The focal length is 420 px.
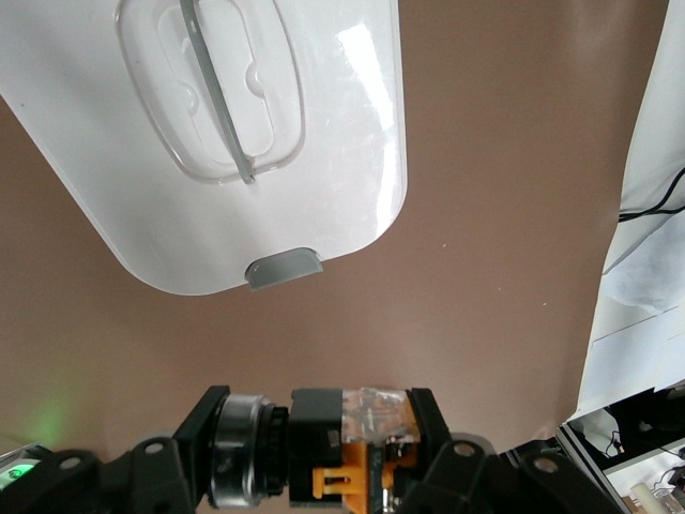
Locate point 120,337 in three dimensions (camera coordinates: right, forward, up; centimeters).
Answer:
(-30.6, 55.9, -10.3)

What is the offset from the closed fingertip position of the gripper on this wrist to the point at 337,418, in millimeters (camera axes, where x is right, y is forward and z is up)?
(8, -38, 14)

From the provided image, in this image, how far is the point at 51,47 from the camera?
223 millimetres

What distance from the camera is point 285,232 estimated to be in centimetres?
33.1

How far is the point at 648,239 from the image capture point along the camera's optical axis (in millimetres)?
730

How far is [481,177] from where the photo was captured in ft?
1.796

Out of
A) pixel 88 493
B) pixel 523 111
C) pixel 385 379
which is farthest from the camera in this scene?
pixel 385 379

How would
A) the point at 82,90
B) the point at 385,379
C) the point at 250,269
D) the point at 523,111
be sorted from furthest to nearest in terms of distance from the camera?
the point at 385,379
the point at 523,111
the point at 250,269
the point at 82,90

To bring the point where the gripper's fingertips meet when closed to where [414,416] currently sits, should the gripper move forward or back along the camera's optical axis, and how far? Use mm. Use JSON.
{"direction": "back", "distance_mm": 28}

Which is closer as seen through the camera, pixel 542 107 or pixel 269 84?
pixel 269 84

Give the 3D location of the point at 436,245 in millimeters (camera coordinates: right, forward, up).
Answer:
(131, 605, 23)

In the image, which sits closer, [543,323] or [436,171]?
[436,171]

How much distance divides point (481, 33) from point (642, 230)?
0.502m

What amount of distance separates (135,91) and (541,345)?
85.7 cm

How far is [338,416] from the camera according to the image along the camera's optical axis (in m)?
0.128

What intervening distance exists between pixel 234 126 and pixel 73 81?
0.092 m

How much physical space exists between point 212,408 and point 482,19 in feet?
1.474

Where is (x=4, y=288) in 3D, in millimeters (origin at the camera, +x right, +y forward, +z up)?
(-390, 470, -31)

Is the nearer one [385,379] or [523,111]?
[523,111]

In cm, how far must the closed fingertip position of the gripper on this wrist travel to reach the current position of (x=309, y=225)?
19.3

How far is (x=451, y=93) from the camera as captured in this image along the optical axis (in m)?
0.463

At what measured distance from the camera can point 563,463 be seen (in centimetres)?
10.4

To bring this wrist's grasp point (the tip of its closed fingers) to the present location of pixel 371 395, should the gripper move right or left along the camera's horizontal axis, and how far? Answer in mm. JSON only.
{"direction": "right", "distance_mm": 19}

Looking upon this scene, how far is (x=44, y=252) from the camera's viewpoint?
17.95 inches

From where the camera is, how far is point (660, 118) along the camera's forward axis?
1.858 feet

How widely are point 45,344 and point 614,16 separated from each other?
2.588 feet

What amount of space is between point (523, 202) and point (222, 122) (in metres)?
0.471
